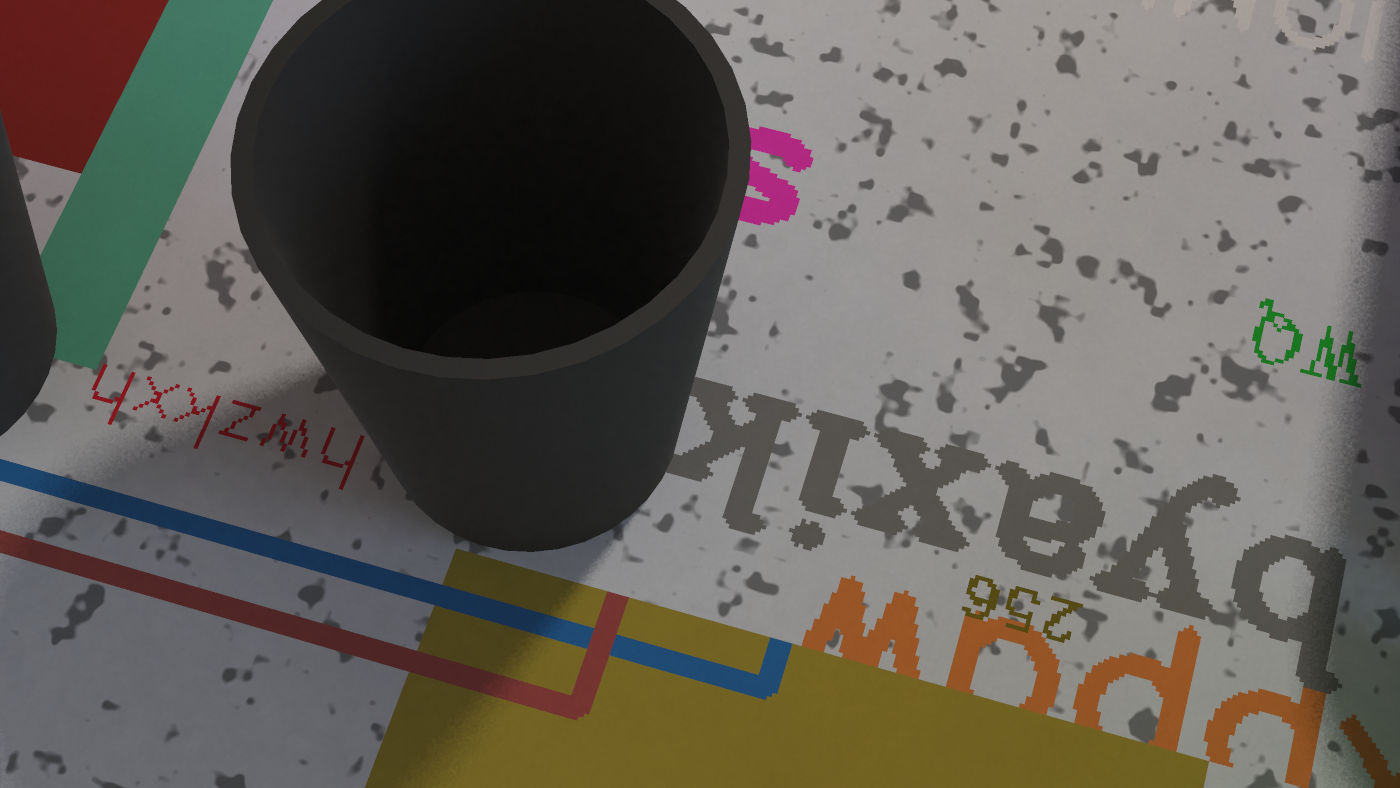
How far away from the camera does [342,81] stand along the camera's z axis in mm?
329

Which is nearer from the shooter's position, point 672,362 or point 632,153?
point 672,362

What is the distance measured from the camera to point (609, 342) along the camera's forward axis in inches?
11.61

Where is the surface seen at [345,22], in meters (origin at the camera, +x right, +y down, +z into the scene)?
(-0.050, -0.053, 0.322)

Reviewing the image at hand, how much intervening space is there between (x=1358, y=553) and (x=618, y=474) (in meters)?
0.122

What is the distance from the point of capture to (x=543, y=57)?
340mm

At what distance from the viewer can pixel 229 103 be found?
41.0cm

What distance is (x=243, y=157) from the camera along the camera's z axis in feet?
1.011

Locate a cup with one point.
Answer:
(500, 240)

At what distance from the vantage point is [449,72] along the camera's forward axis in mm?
341

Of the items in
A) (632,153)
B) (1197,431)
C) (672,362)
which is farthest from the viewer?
(1197,431)

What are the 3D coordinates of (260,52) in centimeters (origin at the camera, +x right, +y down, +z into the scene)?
(-8.0, -6.2, 41.5)

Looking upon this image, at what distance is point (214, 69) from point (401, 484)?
9.3 centimetres

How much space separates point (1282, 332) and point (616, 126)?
4.85 inches

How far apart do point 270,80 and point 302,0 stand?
111 millimetres

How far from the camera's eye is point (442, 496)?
0.349 metres

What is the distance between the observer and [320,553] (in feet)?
1.213

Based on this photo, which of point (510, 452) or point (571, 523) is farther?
point (571, 523)
